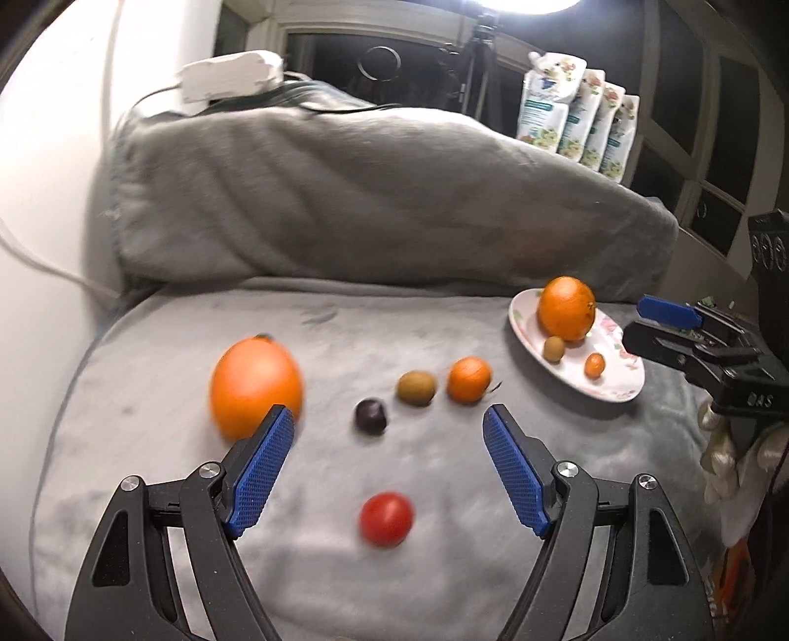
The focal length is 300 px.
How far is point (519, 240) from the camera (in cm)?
31.5
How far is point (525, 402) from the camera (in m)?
0.24
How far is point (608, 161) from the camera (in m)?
0.43
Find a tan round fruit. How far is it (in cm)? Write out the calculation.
Location: (414, 386)
Endpoints: (397, 384), (435, 391)
Size in the image = √((435 - 397)² + (391 - 384)²) = 39 px
Physical size ≈ 2.9 cm
Distance from the camera = focal length · physical size / size in the image = 300 · 2.9 / 39 = 22.3 cm
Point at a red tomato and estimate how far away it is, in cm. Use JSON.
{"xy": [387, 515], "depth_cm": 13.9}
